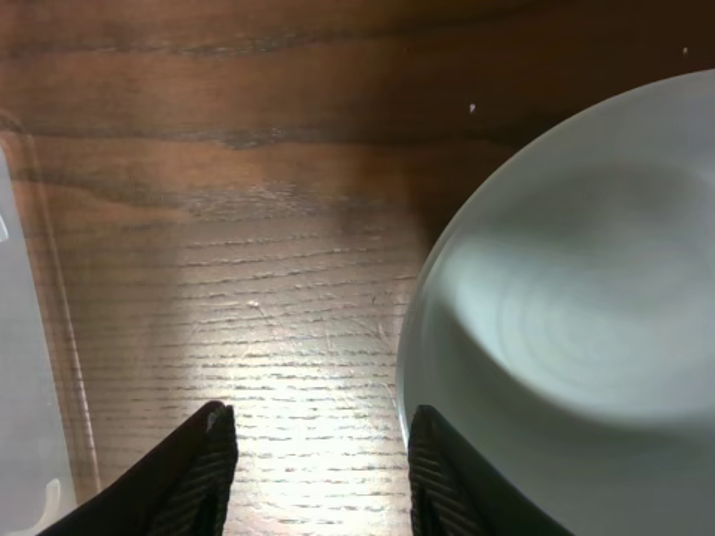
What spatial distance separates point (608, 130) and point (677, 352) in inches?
2.63

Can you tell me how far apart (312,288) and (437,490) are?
78 mm

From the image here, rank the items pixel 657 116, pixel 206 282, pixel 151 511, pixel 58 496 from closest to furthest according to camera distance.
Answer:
pixel 151 511, pixel 657 116, pixel 206 282, pixel 58 496

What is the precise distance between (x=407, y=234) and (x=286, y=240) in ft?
0.12

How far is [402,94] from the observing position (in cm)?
13.6

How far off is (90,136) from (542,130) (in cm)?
13.3

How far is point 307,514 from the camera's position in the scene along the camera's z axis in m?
0.17

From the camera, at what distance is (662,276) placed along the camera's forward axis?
14.2cm

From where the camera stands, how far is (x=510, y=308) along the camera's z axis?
0.480 feet

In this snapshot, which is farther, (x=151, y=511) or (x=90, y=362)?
(x=90, y=362)

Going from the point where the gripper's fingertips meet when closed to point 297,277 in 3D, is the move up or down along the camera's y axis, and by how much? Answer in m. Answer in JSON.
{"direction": "up", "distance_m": 0.031}

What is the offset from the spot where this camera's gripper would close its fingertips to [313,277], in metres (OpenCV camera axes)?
(-0.005, -0.031, 0.054)

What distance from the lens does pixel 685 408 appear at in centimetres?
14.9

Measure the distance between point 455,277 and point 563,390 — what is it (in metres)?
0.05

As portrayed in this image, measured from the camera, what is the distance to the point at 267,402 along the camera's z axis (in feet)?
0.52

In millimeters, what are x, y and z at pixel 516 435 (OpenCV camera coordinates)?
(49, 52, 155)

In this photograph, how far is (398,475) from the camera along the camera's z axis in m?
0.16

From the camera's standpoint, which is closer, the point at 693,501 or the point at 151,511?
the point at 151,511

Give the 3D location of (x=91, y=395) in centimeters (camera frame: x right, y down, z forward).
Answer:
(-9.4, 4.5, 16.2)

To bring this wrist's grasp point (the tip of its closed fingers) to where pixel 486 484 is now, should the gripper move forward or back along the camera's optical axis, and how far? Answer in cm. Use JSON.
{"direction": "back", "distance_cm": 2.6}

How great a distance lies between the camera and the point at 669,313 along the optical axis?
0.14m

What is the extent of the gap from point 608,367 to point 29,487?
206mm

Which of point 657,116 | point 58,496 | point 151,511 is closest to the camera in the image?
point 151,511

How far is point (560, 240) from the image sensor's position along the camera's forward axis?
0.14 meters

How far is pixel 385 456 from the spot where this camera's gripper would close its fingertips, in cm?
7.4

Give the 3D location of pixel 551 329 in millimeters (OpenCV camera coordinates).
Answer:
(57, 18, 147)
